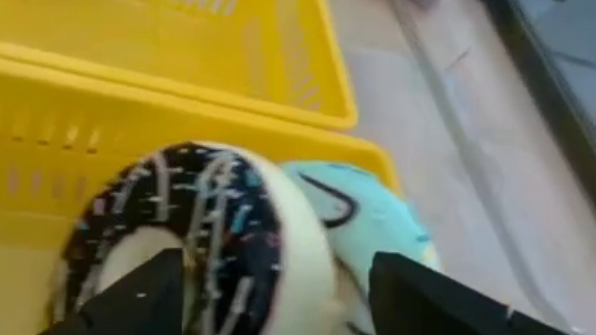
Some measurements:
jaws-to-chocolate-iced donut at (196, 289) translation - 1.7cm to the left, then 0.2cm down, then 0.5cm back
